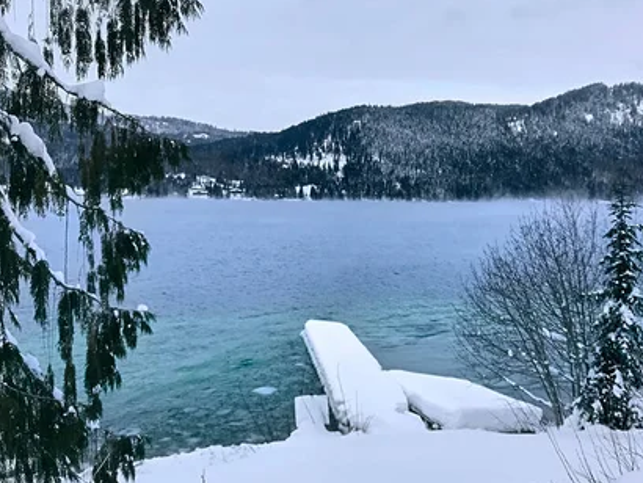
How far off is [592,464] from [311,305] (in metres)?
18.5

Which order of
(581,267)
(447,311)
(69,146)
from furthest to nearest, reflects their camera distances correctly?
(447,311)
(581,267)
(69,146)

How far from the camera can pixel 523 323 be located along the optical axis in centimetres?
1459

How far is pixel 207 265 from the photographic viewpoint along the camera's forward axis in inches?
1439

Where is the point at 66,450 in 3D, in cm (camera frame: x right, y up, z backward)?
(-165, -135, -399)

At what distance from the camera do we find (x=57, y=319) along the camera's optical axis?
4.07 metres

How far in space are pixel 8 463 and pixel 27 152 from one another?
198cm

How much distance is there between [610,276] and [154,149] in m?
10.8

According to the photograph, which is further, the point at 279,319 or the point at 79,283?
the point at 279,319

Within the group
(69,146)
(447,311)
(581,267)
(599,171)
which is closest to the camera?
(69,146)

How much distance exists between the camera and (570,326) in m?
14.0

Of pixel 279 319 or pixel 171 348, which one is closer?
pixel 171 348

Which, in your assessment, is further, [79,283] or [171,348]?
[171,348]

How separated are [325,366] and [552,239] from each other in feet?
21.7

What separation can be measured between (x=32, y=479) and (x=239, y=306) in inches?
865

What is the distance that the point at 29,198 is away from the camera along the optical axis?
3921 mm

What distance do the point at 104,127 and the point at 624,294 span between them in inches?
416

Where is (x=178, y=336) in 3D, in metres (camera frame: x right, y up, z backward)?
(-4.89, -3.22, -21.07)

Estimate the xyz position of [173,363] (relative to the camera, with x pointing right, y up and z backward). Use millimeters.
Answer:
(-4373, -3573, -18274)

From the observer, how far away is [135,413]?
14.3m

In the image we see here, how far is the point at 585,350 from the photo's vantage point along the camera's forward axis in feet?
45.5

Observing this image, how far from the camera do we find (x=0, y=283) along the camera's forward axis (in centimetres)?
396

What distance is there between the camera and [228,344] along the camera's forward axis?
2038 centimetres
